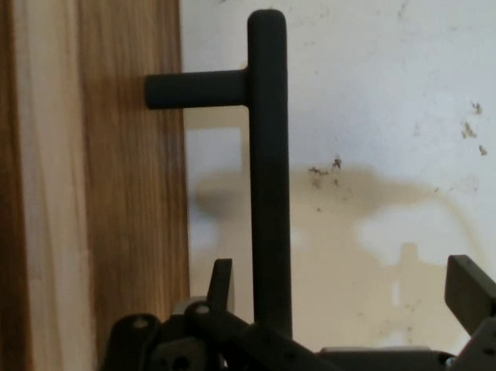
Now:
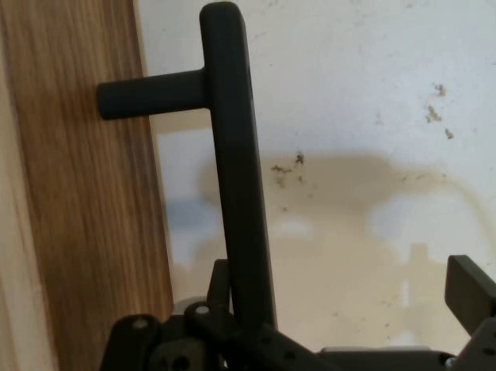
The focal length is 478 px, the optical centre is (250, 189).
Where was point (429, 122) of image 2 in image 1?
[464, 138]
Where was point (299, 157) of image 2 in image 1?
[337, 161]
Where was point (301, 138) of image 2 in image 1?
[340, 143]
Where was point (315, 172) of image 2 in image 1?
[351, 176]
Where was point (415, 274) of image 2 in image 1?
[439, 283]
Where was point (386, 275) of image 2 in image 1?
[411, 281]
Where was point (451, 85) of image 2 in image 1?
[487, 105]
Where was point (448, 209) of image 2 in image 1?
[475, 222]
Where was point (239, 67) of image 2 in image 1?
moved
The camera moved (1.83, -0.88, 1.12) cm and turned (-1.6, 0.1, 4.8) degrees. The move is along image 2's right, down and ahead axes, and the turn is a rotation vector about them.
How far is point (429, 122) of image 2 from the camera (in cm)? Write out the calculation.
Match in image 1: (464, 138)
Lens distortion: small
With the camera's turn undone = (464, 138) rotated by (1.6, -0.1, -4.8) degrees = (458, 107)
Disparity in x = 458 - 429 = 29 px
Pixels from centre = 458 - 250 = 208 px
Depth = (focal length × move right - pixels from centre × move ahead) / disparity = (478 × 1.83 - 208 × 1.12) / 29 = (874.74 - 232.96) / 29 = 641.78 / 29 = 22.1 cm
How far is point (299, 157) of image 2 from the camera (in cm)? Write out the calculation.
Match in image 1: (337, 161)
Lens distortion: small
With the camera's turn undone = (337, 161) rotated by (1.6, -0.1, -4.8) degrees = (333, 140)
Disparity in x = 333 - 299 = 34 px
Pixels from centre = 333 - 250 = 83 px
Depth = (focal length × move right - pixels from centre × move ahead) / disparity = (478 × 1.83 - 83 × 1.12) / 34 = (874.74 - 92.96) / 34 = 781.78 / 34 = 23.0 cm
